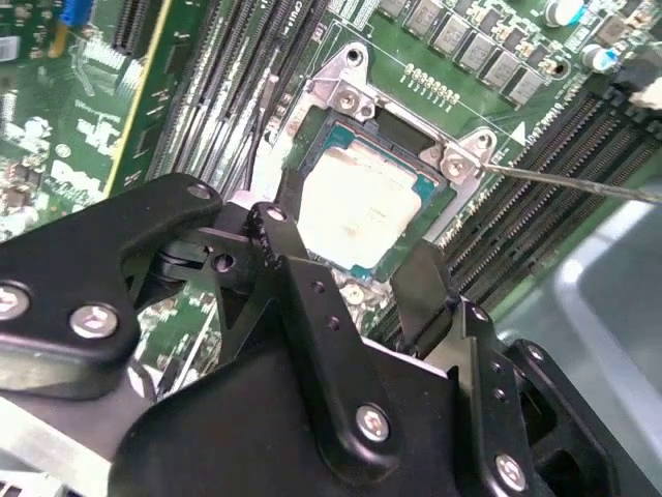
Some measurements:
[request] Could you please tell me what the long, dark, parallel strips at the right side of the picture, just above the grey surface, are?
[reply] They appear to be memory slots on the circuit board.
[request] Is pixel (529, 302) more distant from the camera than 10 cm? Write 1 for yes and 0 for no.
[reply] 1
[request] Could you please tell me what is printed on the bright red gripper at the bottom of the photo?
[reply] The gripper is black, not red.
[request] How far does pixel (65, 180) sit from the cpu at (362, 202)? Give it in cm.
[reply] 12.5 cm
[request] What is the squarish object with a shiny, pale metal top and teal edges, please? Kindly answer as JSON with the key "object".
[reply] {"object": "cpu"}
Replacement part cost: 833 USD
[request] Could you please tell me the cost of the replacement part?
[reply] 833 USD
